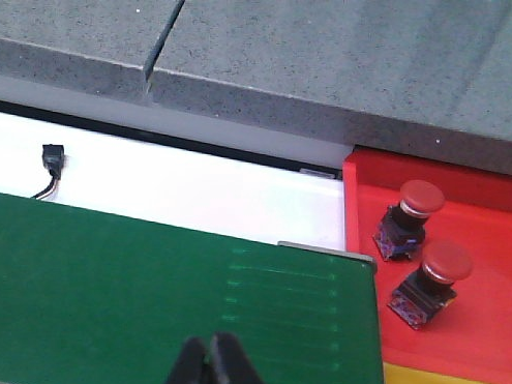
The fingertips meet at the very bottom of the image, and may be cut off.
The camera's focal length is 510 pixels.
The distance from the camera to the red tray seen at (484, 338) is 43.6 cm.
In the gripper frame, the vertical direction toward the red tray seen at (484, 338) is down.
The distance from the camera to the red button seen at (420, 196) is 43.5 cm.
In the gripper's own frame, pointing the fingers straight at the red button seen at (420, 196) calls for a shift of 17.6 cm right and 5.0 cm down.
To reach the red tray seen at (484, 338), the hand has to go right.
